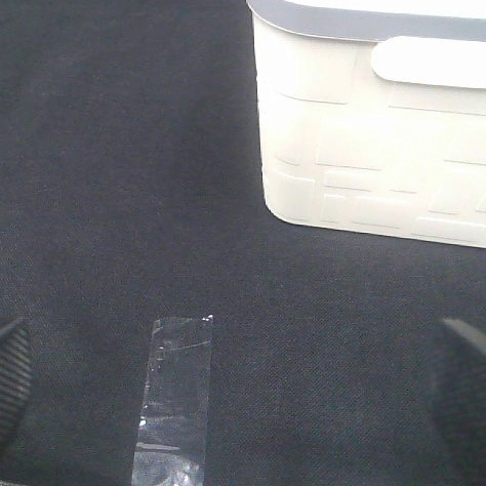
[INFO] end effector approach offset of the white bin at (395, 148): 22.4 centimetres.
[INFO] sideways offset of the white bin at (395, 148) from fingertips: Right: 11.1 centimetres.
